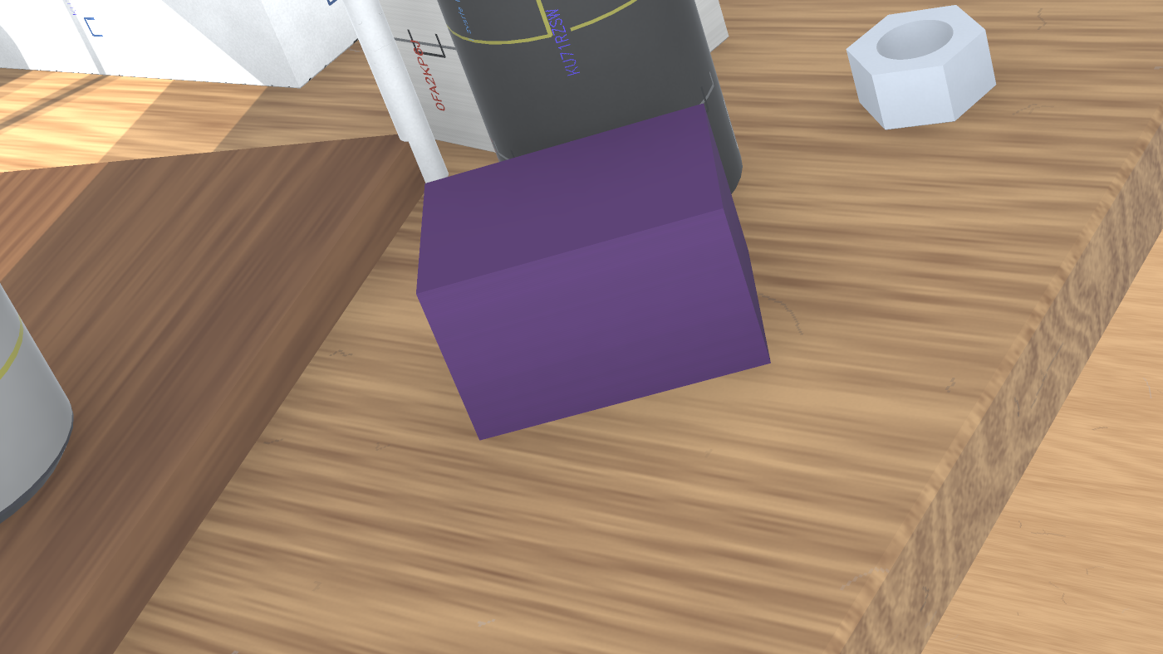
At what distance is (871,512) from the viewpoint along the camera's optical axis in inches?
14.47

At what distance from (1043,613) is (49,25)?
0.71 m

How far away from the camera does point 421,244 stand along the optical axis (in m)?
0.42

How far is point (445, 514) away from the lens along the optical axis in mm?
409

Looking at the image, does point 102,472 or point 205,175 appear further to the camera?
point 205,175

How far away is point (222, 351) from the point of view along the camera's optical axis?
0.46 metres

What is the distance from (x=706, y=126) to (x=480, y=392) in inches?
3.18

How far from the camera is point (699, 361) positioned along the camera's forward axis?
16.39 inches

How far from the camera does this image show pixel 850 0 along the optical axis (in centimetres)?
55.0

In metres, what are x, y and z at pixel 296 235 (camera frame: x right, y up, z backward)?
(-0.078, 0.025, -0.501)

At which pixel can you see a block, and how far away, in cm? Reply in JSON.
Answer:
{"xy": [589, 274], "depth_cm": 40.2}

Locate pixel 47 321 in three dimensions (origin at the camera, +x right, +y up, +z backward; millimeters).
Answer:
(-147, 1, -504)

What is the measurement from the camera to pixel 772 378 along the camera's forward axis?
0.41m

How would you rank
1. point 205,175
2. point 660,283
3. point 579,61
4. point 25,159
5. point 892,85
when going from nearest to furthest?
1. point 660,283
2. point 579,61
3. point 892,85
4. point 205,175
5. point 25,159

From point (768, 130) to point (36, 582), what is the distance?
0.23 metres

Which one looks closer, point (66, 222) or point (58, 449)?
point (58, 449)

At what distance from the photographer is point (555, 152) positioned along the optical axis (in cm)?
43.7

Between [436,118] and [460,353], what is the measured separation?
153mm
